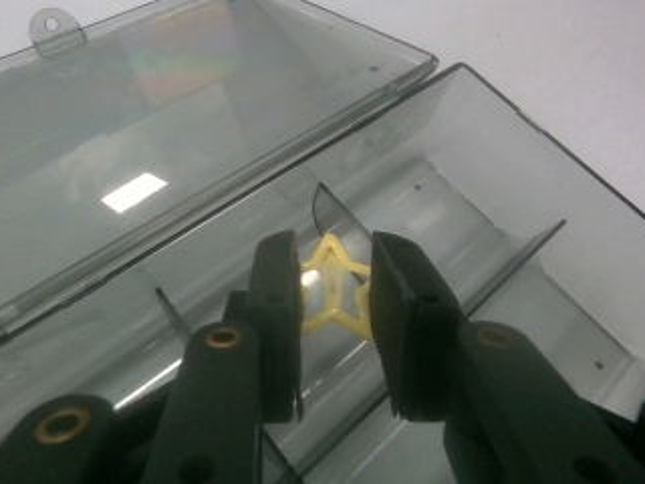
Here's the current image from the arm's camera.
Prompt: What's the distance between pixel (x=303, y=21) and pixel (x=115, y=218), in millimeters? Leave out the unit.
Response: 132

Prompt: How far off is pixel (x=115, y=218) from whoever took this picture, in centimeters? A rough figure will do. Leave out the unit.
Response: 14

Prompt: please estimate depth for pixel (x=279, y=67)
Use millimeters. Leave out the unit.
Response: 192

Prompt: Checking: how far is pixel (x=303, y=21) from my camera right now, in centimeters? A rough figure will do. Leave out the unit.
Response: 21

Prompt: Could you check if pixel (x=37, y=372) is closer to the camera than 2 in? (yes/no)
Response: No

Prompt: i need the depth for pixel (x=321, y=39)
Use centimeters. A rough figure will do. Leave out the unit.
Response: 20

